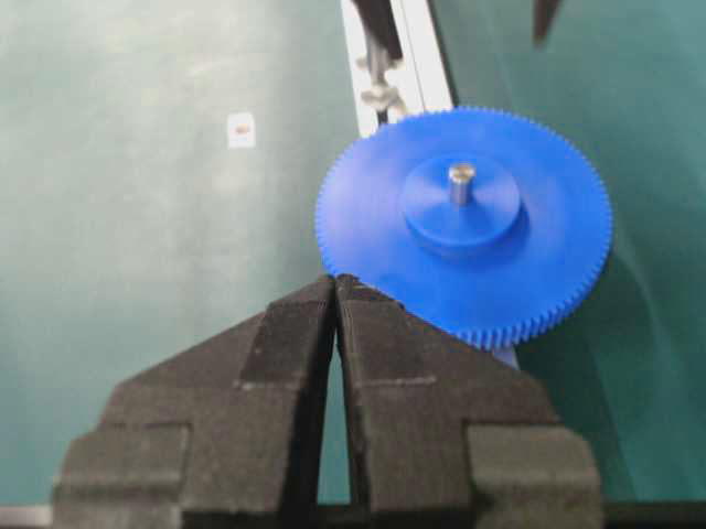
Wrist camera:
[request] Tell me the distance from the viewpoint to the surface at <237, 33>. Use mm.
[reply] 551 mm
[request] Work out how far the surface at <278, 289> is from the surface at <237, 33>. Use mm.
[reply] 240 mm
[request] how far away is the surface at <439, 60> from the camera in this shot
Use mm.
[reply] 478 mm
